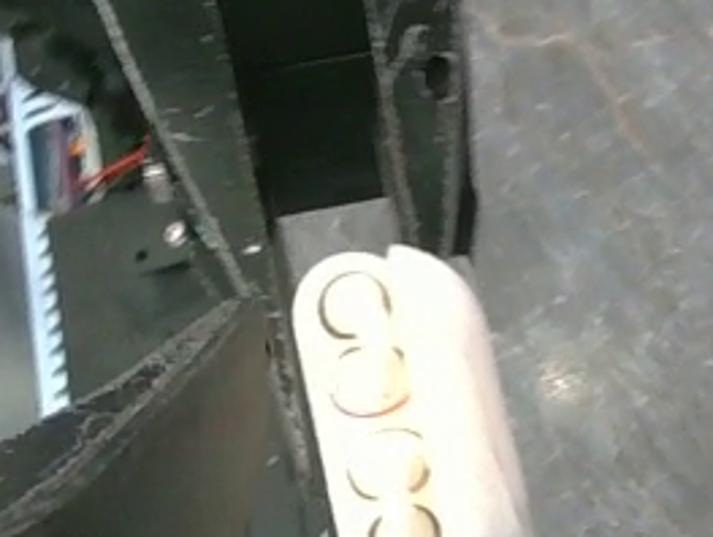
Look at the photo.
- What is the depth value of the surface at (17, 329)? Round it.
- About 22 inches.
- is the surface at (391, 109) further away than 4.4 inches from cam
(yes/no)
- Yes.
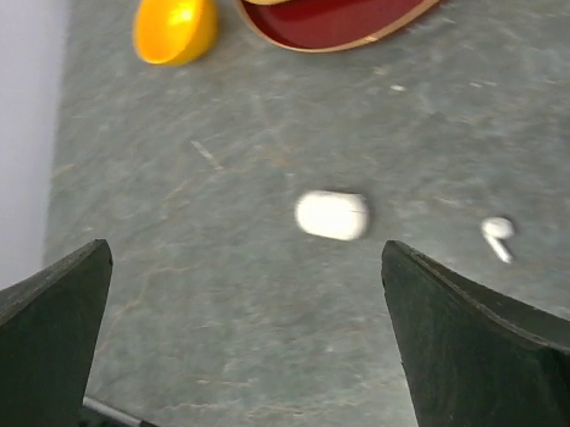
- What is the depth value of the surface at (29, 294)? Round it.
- About 4 inches.
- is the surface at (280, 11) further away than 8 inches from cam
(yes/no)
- Yes.
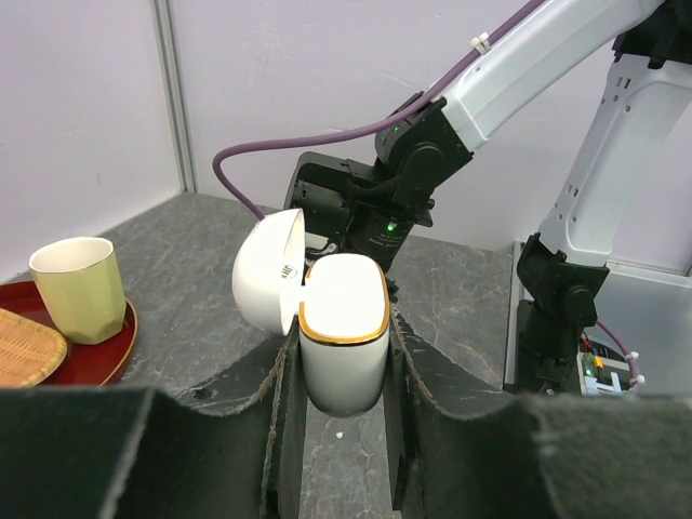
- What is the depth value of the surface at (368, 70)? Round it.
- About 29 inches.
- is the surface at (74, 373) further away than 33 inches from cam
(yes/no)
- No.
